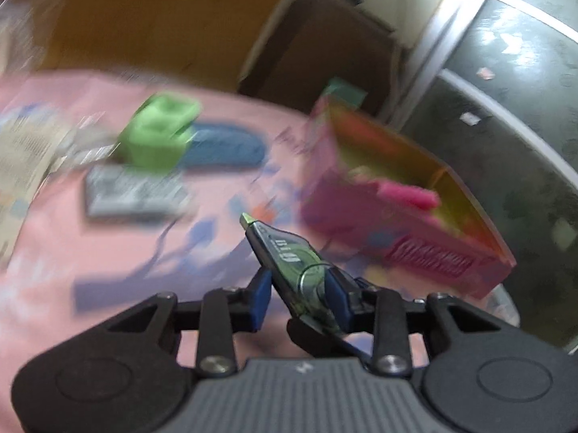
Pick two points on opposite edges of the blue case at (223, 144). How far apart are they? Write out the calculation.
True size ≈ 5.0 cm
Endpoints: (222, 171), (224, 122)
Size in pixels = √((224 - 222)² + (171 - 122)²) = 49 px
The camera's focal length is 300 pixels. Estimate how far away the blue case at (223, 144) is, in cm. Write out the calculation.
Distance from the camera = focal length · true size / size in pixels = 300 · 5.0 / 49 = 30.6 cm
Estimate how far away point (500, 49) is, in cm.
50.3
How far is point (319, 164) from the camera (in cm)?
29.3
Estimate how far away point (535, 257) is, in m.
0.467
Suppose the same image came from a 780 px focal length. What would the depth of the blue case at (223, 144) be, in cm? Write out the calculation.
Distance from the camera = focal length · true size / size in pixels = 780 · 5.0 / 49 = 79.6 cm
